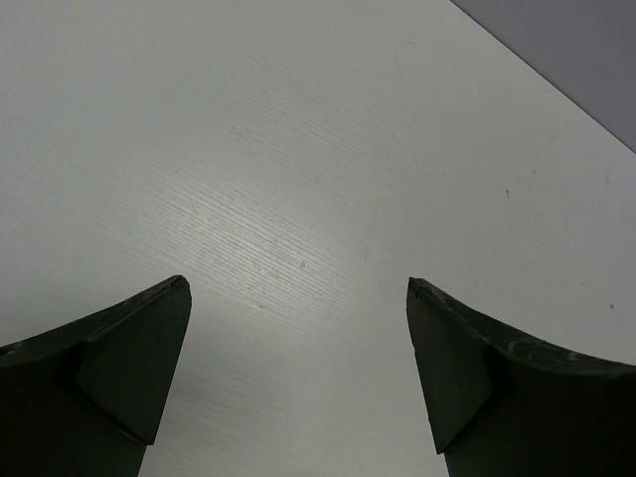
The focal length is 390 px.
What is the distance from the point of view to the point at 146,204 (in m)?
0.311

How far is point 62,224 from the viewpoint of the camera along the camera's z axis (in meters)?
0.289

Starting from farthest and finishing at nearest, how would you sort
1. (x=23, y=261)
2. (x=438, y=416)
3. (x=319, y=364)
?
1. (x=319, y=364)
2. (x=23, y=261)
3. (x=438, y=416)

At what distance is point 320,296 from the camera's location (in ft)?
1.152

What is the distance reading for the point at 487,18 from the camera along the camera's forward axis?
445 mm

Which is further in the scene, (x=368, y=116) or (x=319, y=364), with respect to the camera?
(x=368, y=116)

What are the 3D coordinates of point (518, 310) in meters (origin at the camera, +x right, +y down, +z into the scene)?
(0.229, 0.075, 0.427)

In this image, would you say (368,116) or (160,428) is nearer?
(160,428)

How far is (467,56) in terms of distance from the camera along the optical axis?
0.442 meters

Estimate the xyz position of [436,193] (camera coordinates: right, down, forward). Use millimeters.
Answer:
(132, -51, 407)

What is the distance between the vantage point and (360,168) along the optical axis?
14.94 inches

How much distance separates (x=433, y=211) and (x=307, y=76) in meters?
0.184

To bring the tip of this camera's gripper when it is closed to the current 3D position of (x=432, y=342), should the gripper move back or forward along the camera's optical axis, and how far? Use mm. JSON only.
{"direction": "back", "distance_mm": 32}

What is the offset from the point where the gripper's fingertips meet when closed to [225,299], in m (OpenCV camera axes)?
(-0.065, 0.031, 0.174)

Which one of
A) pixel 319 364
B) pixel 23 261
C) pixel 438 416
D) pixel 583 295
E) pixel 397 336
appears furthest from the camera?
pixel 583 295

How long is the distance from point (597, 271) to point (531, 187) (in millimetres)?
141

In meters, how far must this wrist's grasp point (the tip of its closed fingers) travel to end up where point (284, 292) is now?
0.194

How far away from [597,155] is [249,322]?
49.1 centimetres

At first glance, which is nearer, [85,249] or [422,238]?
[85,249]

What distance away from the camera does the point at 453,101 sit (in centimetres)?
42.8

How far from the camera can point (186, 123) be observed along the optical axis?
328mm

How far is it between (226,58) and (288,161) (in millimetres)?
107

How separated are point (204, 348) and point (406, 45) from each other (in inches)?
14.41

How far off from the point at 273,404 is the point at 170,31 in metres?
0.330

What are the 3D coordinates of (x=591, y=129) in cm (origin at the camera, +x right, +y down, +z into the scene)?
(36.5, -14.6, 50.1)

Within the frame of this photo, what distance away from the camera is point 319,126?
0.370m

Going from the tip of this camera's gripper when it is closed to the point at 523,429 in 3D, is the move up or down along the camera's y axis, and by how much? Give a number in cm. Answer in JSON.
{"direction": "down", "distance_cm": 1.6}
